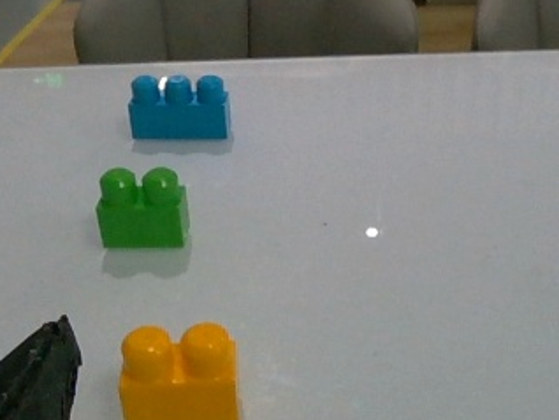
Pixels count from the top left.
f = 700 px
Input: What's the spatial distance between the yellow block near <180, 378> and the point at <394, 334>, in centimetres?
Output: Roughly 15.5 cm.
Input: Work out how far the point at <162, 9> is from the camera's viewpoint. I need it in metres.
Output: Somewhere near 0.970 m.
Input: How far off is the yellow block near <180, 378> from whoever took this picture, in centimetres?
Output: 38.1 cm, roughly.
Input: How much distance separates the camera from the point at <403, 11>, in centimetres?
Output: About 93.0 cm.
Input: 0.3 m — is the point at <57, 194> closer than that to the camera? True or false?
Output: False
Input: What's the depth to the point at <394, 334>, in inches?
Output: Depth: 18.4 in.
